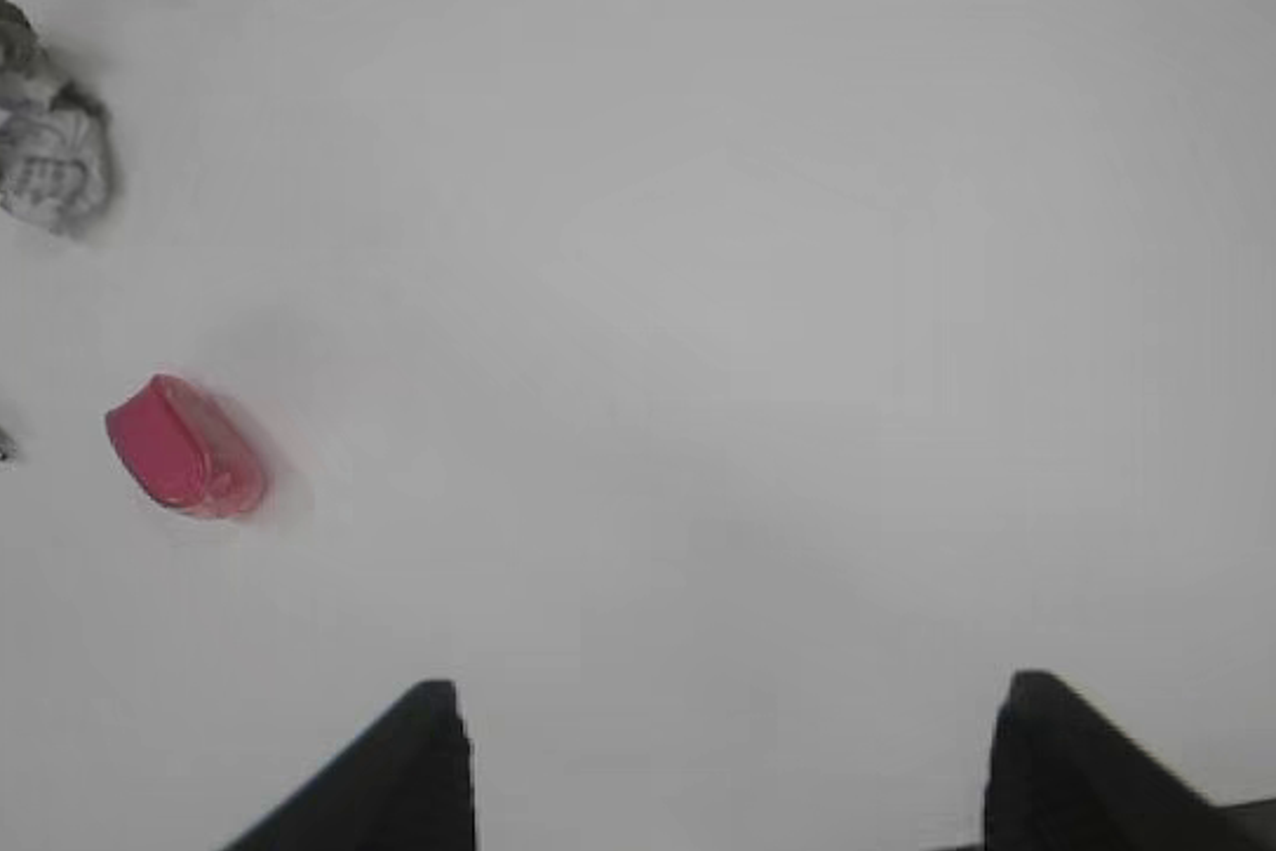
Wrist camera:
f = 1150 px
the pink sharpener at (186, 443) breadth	1.6 inches.
